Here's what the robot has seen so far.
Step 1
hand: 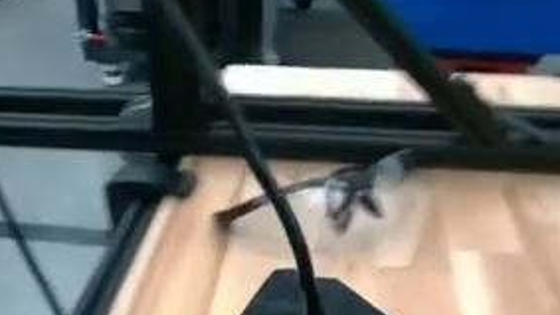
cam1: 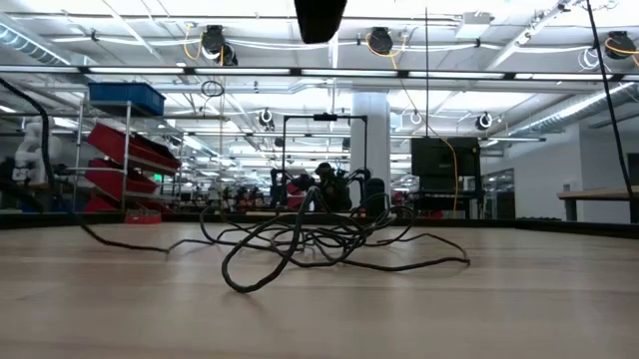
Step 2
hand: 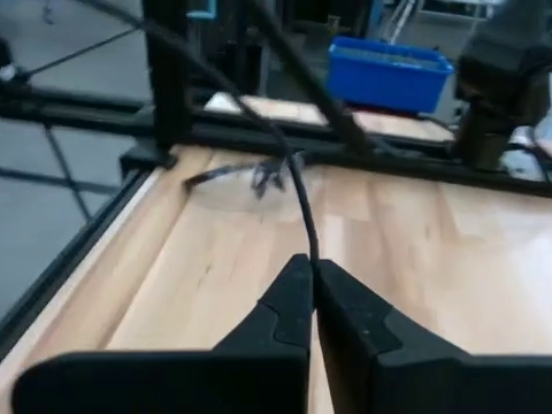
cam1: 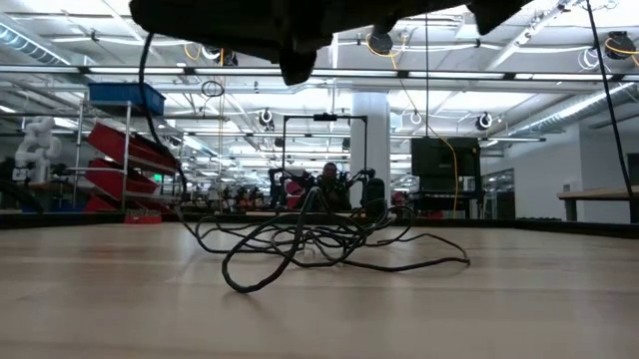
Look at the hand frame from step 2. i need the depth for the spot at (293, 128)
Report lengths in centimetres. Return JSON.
{"estimate_cm": 46.5}

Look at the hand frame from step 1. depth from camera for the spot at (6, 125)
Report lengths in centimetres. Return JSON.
{"estimate_cm": 48.9}

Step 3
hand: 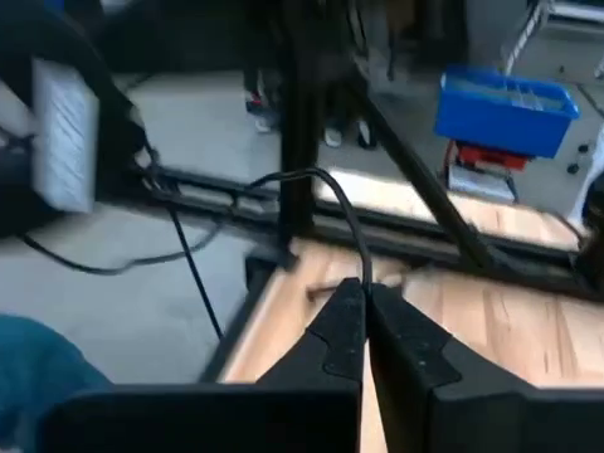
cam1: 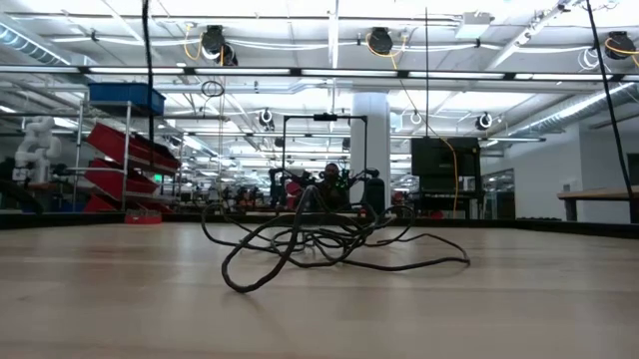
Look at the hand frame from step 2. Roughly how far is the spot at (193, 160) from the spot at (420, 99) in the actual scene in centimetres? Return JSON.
{"estimate_cm": 157.4}

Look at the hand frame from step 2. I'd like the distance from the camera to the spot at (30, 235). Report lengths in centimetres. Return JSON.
{"estimate_cm": 134.9}

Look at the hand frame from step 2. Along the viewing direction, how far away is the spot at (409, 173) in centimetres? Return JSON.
{"estimate_cm": 42.6}

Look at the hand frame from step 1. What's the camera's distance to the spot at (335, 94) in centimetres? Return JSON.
{"estimate_cm": 56.6}

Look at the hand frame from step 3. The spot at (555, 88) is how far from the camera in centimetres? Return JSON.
{"estimate_cm": 181.1}

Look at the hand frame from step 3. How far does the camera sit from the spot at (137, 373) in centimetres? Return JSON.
{"estimate_cm": 118.1}

